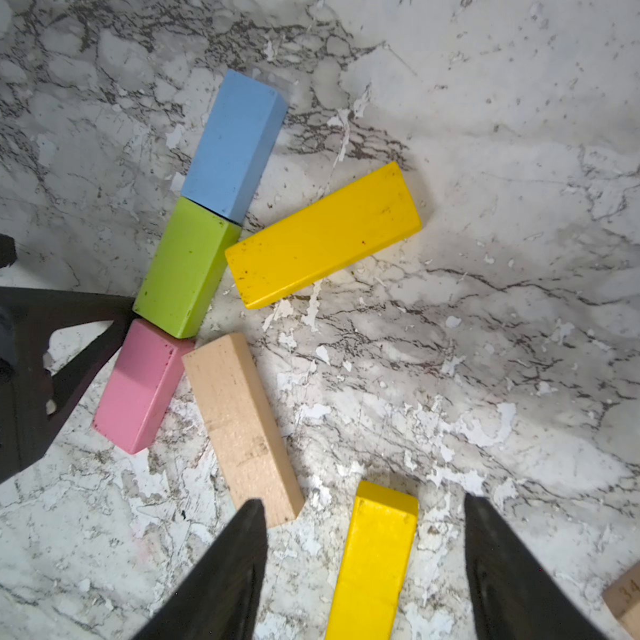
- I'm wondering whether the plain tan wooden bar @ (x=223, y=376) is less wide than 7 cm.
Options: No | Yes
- Yes
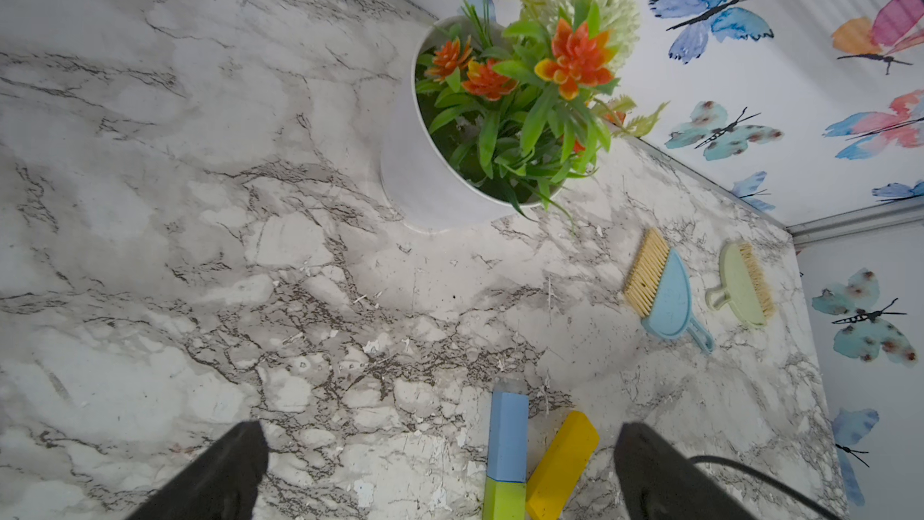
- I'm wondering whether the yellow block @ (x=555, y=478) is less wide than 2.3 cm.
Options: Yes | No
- No
